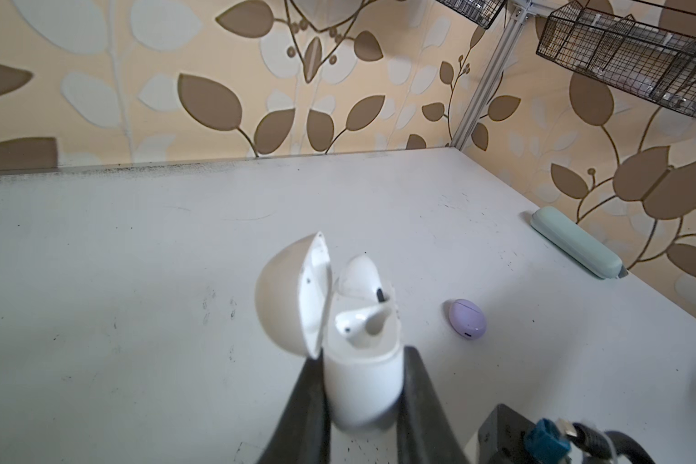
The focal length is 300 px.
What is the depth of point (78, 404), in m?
0.223
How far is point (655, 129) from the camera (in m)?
0.679
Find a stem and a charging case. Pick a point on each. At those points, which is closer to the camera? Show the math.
Stem: pixel (660, 107), depth ≈ 66.7 cm
Charging case: pixel (339, 319), depth ≈ 8.1 cm
Comparison: 8.1 < 66.7
Answer: charging case
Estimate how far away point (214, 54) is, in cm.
45.6
